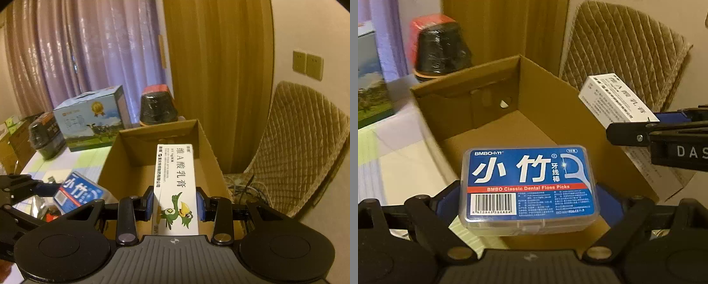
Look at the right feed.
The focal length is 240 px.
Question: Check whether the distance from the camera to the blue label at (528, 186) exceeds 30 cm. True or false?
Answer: false

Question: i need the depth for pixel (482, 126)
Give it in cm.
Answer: 45.7 cm

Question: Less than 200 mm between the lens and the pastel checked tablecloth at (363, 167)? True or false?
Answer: false

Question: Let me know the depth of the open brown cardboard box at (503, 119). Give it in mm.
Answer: 477 mm

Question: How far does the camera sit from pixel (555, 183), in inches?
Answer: 5.4 in

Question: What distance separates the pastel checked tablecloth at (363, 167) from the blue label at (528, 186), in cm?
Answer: 38.0 cm

